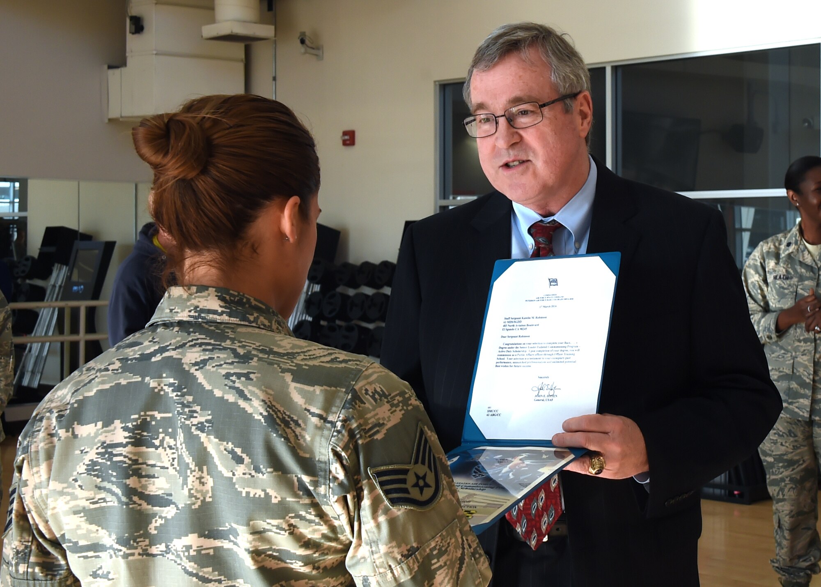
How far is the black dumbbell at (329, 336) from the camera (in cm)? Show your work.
Edges: (331, 323), (331, 347)
Physical size ≈ 22.7 cm
Apparent size = 347 - 323 = 24 px
Focal length ≈ 820 px
Distance from the camera = focal length * physical size / apparent size = 820 * 22.7 / 24 = 775.6 cm
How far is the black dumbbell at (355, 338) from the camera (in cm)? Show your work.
Edges: (339, 335), (368, 341)
Physical size ≈ 27.7 cm
Apparent size = sqrt((368 - 339)^2 + (341 - 335)^2) = 30 px
Distance from the camera = focal length * physical size / apparent size = 820 * 27.7 / 30 = 757.1 cm
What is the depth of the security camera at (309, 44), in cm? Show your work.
Edges: (298, 38), (323, 58)
Physical size ≈ 32.0 cm
Apparent size = sqrt((323 - 298)^2 + (58 - 38)^2) = 32 px
Distance from the camera = focal length * physical size / apparent size = 820 * 32.0 / 32 = 820.0 cm
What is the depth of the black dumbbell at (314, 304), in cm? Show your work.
Edges: (316, 291), (312, 318)
Physical size ≈ 26.3 cm
Apparent size = sqrt((316 - 312)^2 + (318 - 291)^2) = 27 px
Distance from the camera = focal length * physical size / apparent size = 820 * 26.3 / 27 = 798.7 cm
